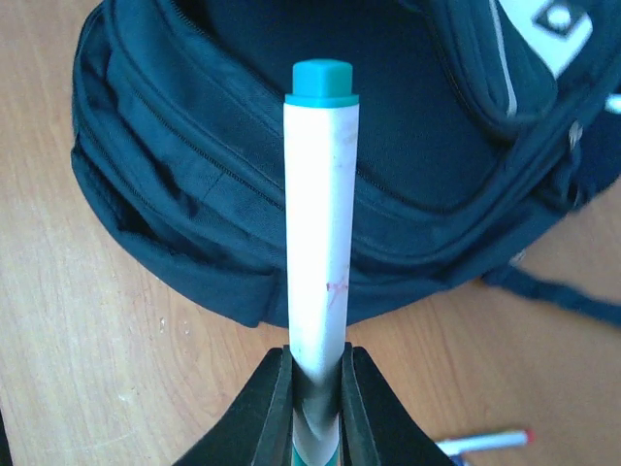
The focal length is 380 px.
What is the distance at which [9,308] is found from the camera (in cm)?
27.2

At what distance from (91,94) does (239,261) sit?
0.407 ft

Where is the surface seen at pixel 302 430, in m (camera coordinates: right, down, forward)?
(-0.002, 0.047, 0.091)

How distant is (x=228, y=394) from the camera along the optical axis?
0.271m

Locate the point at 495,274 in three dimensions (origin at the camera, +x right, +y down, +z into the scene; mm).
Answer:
(146, 33, 300)

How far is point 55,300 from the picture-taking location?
0.907ft

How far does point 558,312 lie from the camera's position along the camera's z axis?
0.309 metres

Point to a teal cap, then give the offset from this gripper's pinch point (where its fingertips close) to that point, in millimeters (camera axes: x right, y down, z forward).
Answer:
(323, 80), offset (1, -58, -35)

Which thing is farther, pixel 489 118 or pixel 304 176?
pixel 489 118

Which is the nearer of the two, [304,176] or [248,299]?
[304,176]

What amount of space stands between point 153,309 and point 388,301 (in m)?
0.171

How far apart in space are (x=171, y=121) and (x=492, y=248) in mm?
224

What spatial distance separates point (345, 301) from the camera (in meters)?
0.080

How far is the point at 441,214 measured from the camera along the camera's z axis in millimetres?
231

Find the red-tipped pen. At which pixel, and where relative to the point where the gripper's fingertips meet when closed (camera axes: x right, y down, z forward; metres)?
[485, 443], offset (0.124, 0.117, 0.174)

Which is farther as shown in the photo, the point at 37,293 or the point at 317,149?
the point at 37,293

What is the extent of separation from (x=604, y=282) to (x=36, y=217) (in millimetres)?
467

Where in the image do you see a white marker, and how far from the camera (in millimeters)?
(320, 214), 69 millimeters

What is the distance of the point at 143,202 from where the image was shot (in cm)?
20.3

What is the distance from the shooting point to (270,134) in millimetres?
194
